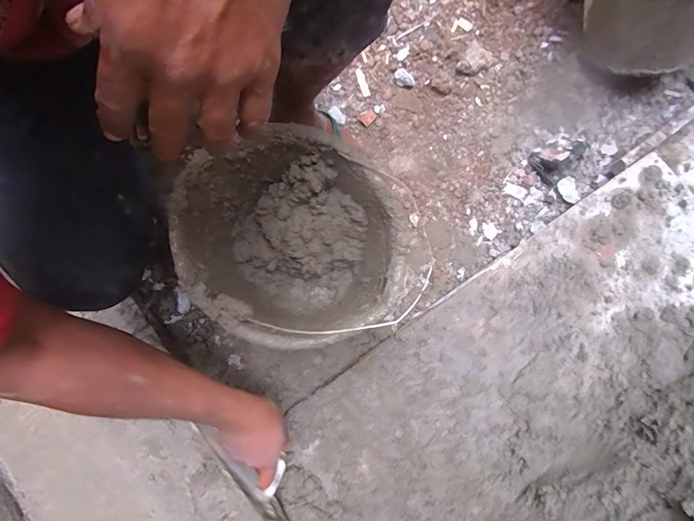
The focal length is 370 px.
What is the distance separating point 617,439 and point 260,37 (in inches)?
27.49

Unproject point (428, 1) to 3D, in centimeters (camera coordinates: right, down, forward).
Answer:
(16.4, -52.3, 74.3)

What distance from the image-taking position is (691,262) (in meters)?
0.632

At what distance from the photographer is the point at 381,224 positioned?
0.516 meters

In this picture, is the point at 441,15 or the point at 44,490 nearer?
the point at 44,490

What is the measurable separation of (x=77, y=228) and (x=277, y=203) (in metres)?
0.263

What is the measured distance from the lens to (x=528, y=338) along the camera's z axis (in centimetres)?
61.9

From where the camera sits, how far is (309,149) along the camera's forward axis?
1.655 feet

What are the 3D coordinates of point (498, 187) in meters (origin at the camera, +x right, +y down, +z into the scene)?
(0.293, -0.141, 0.712)

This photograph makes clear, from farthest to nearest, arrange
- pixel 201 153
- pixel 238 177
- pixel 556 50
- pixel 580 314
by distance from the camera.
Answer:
pixel 556 50 → pixel 580 314 → pixel 238 177 → pixel 201 153

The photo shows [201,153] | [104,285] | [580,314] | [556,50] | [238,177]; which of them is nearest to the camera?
[104,285]

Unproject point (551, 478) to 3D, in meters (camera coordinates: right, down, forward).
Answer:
(0.303, 0.323, 0.547)

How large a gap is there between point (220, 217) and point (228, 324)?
0.192m

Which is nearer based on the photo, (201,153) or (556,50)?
(201,153)

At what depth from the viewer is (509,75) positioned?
0.727 m

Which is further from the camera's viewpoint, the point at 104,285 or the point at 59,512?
the point at 59,512

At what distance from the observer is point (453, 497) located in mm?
585

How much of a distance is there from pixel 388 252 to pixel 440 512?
0.418 m

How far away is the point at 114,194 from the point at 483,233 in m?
0.601

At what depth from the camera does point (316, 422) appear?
0.577 m

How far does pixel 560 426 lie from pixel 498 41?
723mm

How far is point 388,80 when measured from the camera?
734 millimetres

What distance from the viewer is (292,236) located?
56.9 centimetres
